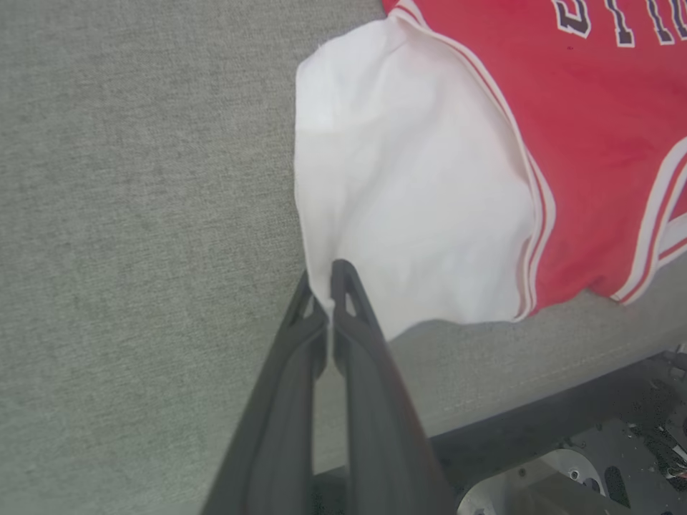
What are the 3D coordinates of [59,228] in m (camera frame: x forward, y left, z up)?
(0.141, 0.118, 0.012)

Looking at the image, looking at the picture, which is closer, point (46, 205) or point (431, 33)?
point (46, 205)

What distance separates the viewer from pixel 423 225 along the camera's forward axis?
0.490 ft

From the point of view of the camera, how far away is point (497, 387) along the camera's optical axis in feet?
0.607

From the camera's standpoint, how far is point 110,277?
0.144 meters

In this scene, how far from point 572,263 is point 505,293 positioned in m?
0.042

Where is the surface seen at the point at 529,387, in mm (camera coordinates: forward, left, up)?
(192, -102, -71)

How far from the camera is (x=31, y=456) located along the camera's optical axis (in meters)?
0.138

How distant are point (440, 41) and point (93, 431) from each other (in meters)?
0.235

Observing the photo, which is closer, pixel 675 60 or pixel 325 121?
pixel 325 121

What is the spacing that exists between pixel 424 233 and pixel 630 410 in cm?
45.7

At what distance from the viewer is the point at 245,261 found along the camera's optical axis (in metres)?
0.153

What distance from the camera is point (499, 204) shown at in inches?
6.21

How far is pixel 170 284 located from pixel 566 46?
235 millimetres

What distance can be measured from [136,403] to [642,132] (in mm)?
285

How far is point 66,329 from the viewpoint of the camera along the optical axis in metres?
0.140

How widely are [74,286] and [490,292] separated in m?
0.178

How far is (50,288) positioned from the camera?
0.140 m

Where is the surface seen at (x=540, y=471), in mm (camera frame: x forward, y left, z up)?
(383, -217, -237)

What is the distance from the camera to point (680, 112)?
0.629 feet
